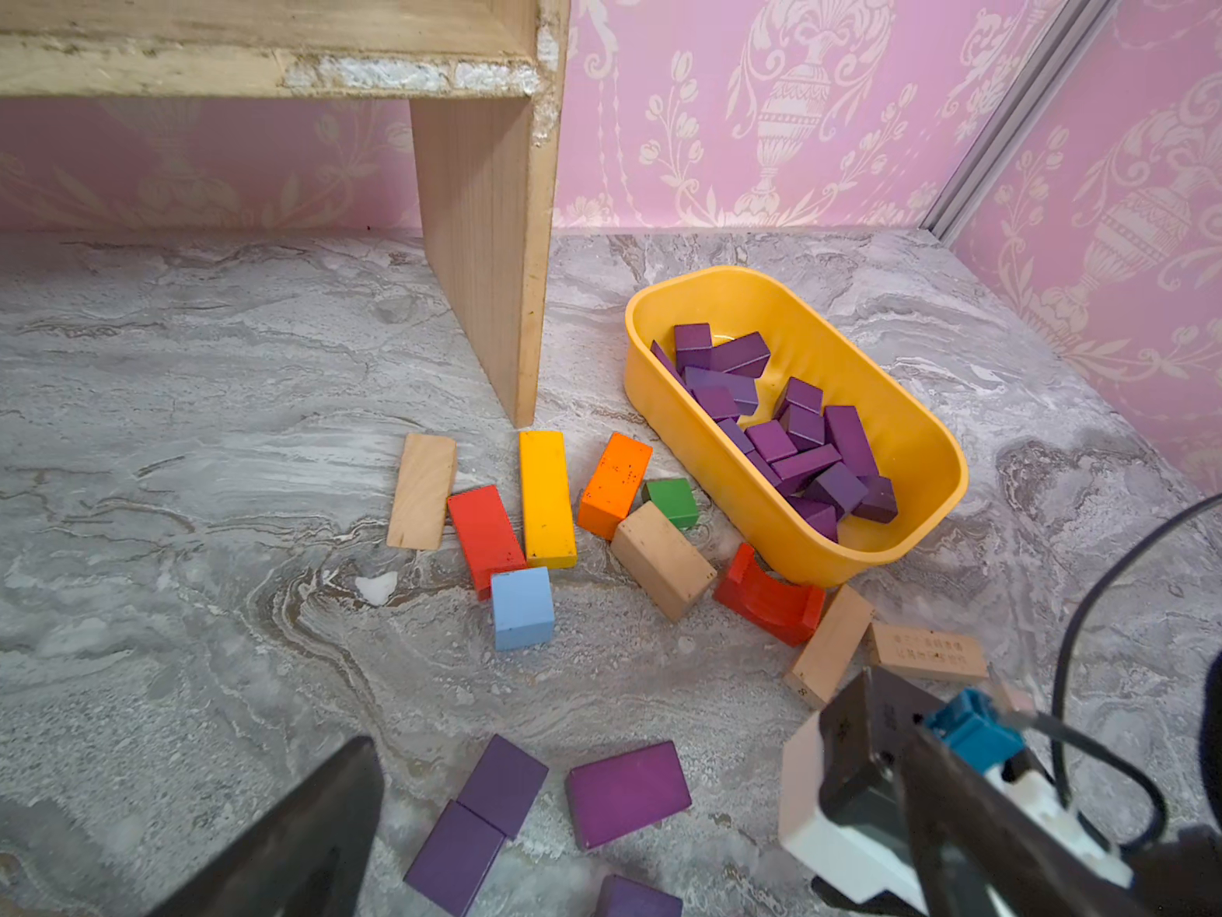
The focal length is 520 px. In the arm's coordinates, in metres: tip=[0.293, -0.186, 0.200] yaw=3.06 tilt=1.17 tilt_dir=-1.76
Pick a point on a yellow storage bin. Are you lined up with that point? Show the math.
Yellow storage bin: pixel (709, 283)
Spot straight below the gripper: (540, 852)
Gap right in the picture ≈ 0.089 m
Gap up in the picture ≈ 0.354 m
Picture right, in the arm's axes = (cos(yaw), sin(yaw)) = (cos(3.06), sin(3.06)) = (-0.997, 0.082)
Picture up, in the arm's axes = (-sin(yaw), cos(yaw)) = (-0.082, -0.997)
Move = gap right * picture right + gap up * picture up = 0.089 * (-0.997, 0.082) + 0.354 * (-0.082, -0.997) = (-0.118, -0.346) m
New position = tip + move = (0.293, -0.186) + (-0.118, -0.346) = (0.175, -0.532) m
Length of the move = sqrt((-0.118)^2 + (-0.346)^2) = 0.366 m
Lined up (within 0.02 m)? 0.366 >= 0.02, so no
